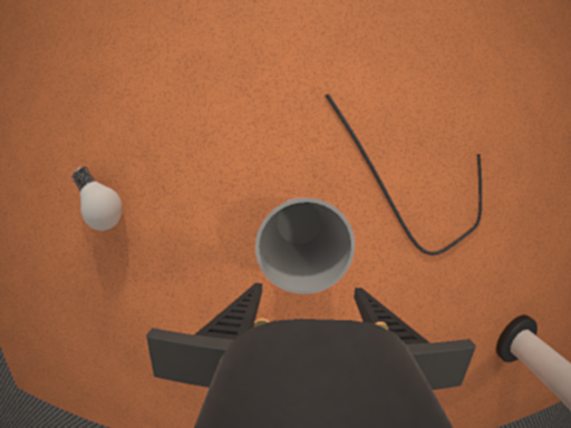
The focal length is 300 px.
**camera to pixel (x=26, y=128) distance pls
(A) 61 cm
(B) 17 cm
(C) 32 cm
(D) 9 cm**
C

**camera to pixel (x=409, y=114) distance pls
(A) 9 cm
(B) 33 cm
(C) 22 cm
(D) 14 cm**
B

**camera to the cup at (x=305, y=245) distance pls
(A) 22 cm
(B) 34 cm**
B

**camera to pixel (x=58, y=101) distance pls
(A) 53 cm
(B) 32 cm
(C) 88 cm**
B

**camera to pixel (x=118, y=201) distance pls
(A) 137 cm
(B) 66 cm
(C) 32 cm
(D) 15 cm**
C

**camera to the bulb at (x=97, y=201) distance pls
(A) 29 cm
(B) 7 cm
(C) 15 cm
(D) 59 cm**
A

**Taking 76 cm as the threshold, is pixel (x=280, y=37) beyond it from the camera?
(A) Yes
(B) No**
B

